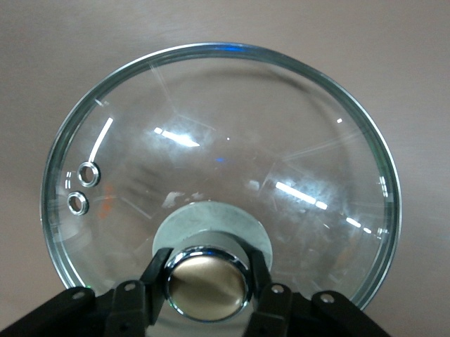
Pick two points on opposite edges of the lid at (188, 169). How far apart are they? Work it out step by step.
Real size ≈ 22.4 cm
Edges: (47, 162), (397, 180)
Size in pixels = √((397 - 47)² + (180 - 162)²) = 350 px
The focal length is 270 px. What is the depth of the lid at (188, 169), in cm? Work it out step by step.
Depth = focal length · real size / size in pixels = 270 · 22.4 / 350 = 17.3 cm
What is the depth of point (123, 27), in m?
0.19
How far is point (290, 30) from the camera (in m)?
0.19
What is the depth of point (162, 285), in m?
0.14
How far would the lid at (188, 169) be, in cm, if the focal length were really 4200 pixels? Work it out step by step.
Depth = focal length · real size / size in pixels = 4200 · 22.4 / 350 = 268.8 cm
